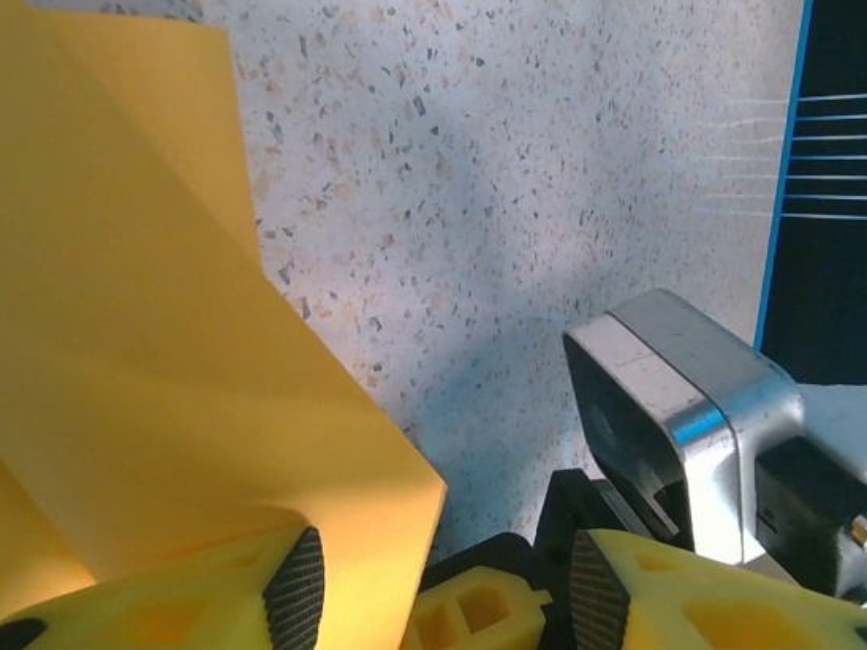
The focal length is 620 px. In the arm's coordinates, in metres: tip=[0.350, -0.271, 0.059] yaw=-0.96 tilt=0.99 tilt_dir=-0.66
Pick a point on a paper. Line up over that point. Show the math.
Paper: pixel (108, 317)
Spot straight below the gripper: (374, 529)
Error right in the image ≈ -0.032 m
Error up in the image ≈ 0.040 m
Image right, in the arm's axes = (cos(yaw), sin(yaw)) = (cos(-0.96), sin(-0.96)) = (0.574, -0.819)
Image up, in the arm's axes = (-sin(yaw), cos(yaw)) = (0.819, 0.574)
Move = error right * image right + error up * image up = -0.032 * (0.574, -0.819) + 0.040 * (0.819, 0.574) = (0.014, 0.049) m
Goal = tip + move = (0.350, -0.271) + (0.014, 0.049) = (0.364, -0.222) m
Length of the move = sqrt(0.014^2 + 0.049^2) = 0.051 m
Lined up before moving (within 0.02 m)? 0.051 >= 0.02, so no
